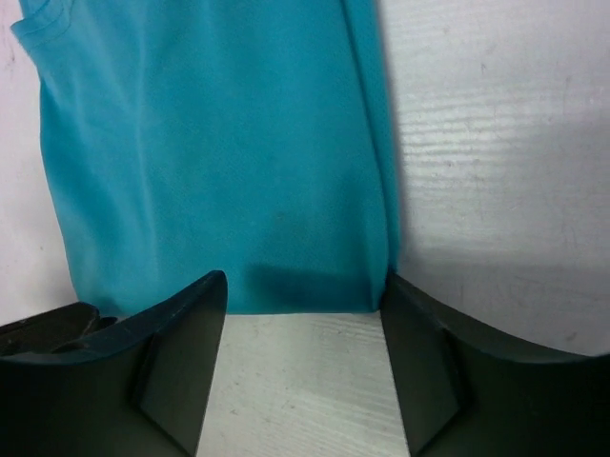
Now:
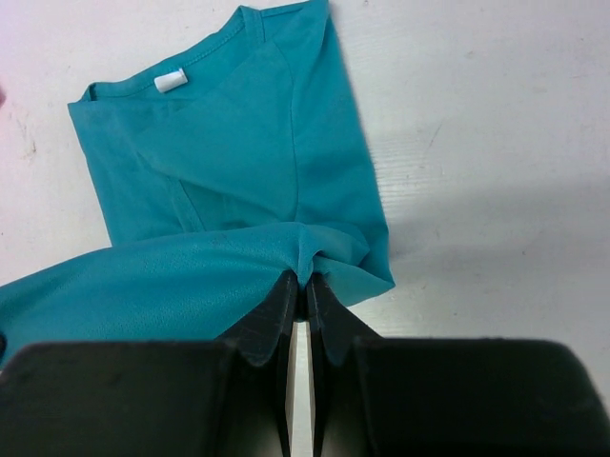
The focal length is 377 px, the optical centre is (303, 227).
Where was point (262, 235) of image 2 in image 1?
moved
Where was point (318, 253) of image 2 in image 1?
moved
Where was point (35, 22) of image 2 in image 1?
out of view
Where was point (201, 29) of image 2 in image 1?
out of view
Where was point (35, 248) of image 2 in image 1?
[23, 176]
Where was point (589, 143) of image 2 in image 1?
out of view
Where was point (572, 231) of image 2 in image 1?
out of view
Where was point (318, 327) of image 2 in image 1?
on the gripper
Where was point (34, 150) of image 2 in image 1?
[13, 48]
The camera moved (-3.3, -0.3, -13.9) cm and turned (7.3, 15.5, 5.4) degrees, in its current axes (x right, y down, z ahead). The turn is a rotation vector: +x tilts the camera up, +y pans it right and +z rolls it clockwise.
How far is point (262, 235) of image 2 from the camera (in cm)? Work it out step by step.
Same point in image 1: it moved, so can't triangulate
Depth by eye ≈ 15.5 cm
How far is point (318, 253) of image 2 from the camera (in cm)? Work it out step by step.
Same point in image 1: it moved, so can't triangulate
Depth by eye ≈ 14.7 cm
